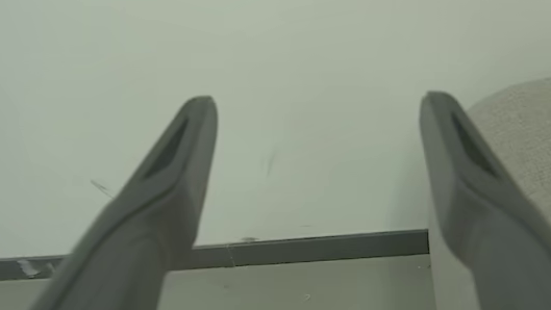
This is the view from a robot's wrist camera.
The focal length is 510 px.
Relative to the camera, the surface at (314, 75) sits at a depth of 22.5 inches.
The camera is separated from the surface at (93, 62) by 23.9 inches.
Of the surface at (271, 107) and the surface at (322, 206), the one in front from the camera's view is the surface at (271, 107).
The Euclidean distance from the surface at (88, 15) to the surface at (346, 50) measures 11.4 inches.
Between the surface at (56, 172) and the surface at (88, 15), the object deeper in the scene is the surface at (56, 172).
